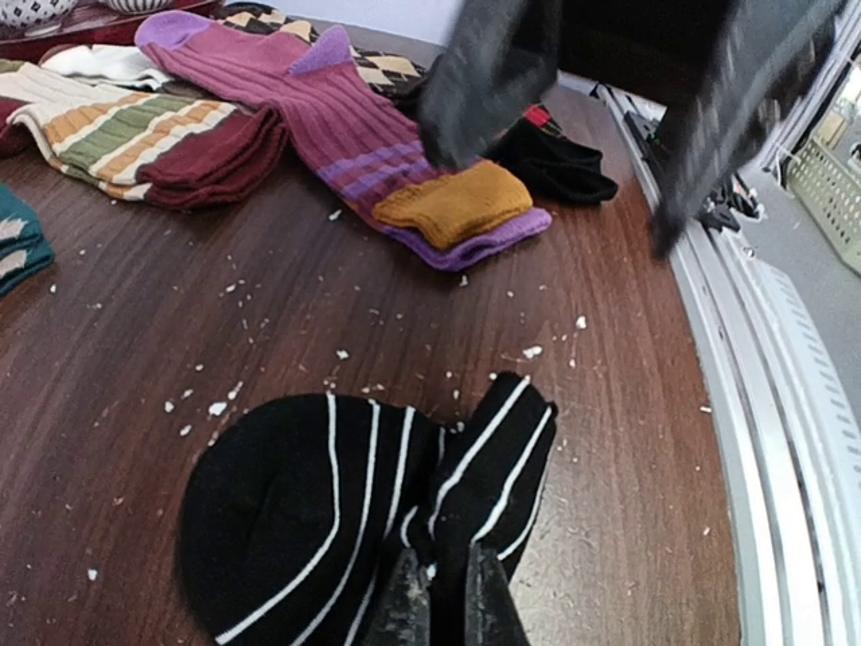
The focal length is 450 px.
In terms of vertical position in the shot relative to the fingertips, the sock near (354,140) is further up.
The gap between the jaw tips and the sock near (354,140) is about 0.201 m.
